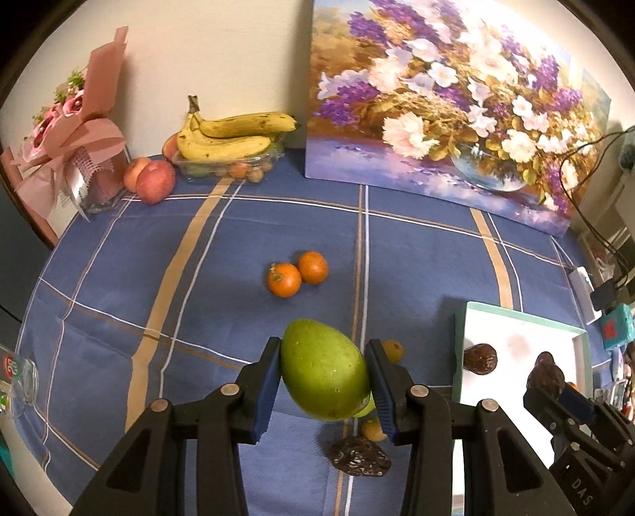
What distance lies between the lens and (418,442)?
0.169ft

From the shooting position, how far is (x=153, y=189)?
30.8cm

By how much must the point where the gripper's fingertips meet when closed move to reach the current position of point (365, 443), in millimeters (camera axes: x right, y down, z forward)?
(38, 103, 37)

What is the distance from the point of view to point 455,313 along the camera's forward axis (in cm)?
25.4

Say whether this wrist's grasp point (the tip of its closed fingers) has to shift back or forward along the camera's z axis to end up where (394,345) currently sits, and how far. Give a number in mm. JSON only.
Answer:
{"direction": "forward", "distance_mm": 87}

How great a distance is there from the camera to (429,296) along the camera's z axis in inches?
10.37

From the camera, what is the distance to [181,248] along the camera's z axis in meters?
0.284

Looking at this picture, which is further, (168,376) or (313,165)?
(313,165)

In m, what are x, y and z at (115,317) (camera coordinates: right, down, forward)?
(-0.264, 0.050, 0.228)

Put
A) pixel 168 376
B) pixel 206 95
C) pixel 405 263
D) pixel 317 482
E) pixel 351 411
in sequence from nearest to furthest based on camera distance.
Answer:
pixel 351 411, pixel 317 482, pixel 168 376, pixel 405 263, pixel 206 95

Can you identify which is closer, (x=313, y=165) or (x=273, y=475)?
(x=273, y=475)

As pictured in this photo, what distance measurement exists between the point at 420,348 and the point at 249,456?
20.3cm

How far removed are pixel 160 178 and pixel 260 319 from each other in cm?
29.2

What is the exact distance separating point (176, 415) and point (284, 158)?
16.93 inches

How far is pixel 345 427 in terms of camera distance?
0.193m

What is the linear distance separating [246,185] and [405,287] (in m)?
0.282

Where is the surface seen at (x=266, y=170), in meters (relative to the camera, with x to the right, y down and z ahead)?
(-0.090, -0.177, 0.364)

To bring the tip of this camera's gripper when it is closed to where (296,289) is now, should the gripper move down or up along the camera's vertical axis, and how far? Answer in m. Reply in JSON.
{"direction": "up", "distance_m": 0.024}

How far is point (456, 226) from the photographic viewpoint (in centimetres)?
32.7

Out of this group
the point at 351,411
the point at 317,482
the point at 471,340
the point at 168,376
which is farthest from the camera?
the point at 471,340

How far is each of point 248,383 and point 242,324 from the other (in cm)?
17.2

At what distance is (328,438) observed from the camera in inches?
7.35

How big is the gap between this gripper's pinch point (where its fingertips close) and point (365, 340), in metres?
0.120

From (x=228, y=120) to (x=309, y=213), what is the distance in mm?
212

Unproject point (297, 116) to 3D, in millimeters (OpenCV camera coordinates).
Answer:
(-42, -290, 364)

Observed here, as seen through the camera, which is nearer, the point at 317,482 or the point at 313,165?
the point at 317,482

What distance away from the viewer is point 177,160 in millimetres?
315
